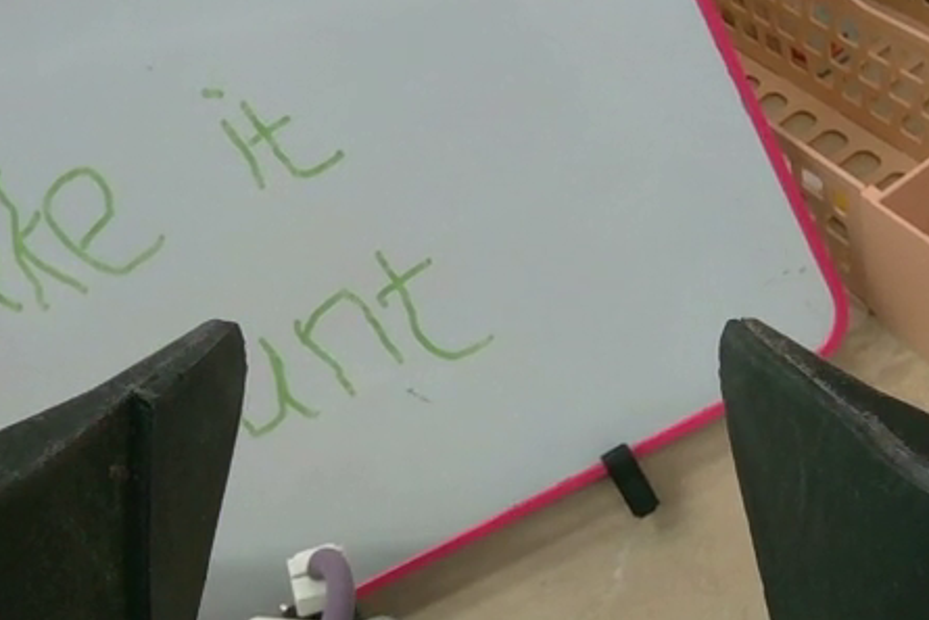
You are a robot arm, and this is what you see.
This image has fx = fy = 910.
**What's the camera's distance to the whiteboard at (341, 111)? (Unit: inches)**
I'd say 14.6 inches.

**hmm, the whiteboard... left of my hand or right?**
Left, as far as I can tell.

